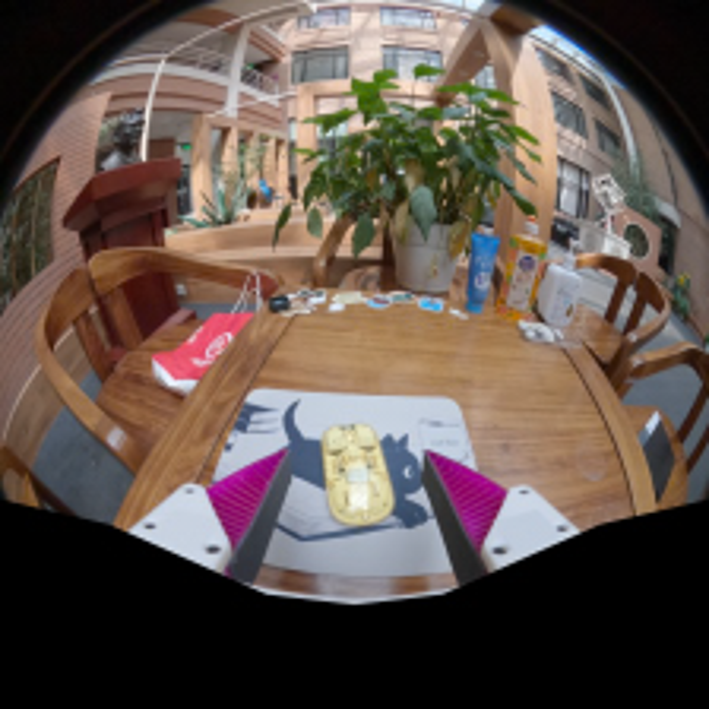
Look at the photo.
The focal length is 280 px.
Q: What's the as-the-crow-flies distance from point x=438, y=419 to point x=213, y=289?
A. 98.5 centimeters B. 26.4 centimeters C. 190.4 centimeters D. 51.0 centimeters
A: C
Q: please estimate depth for point x=555, y=232
A. 209.5 centimeters B. 141.6 centimeters C. 310.0 centimeters D. 458.7 centimeters
A: D
Q: depth of point x=549, y=425
A. 14.3 centimeters B. 55.3 centimeters C. 28.1 centimeters D. 108.9 centimeters
A: C
Q: How far into the scene is point x=213, y=289, counting from the camera?
A. 175.9 centimeters B. 99.4 centimeters
A: A
Q: What depth does the camera see point x=159, y=254 at?
A. 152.2 centimeters B. 323.0 centimeters C. 33.8 centimeters D. 71.7 centimeters
A: D
Q: Which is closer to where the photo was taken from, point x=194, y=248 or point x=438, y=419?
A. point x=194, y=248 B. point x=438, y=419
A: B
Q: Distance from point x=223, y=466 to point x=194, y=248?
A. 248.2 centimeters B. 507.3 centimeters
A: A
Q: More than 30 centimeters between the camera and point x=223, y=466?
A. No B. Yes
A: A
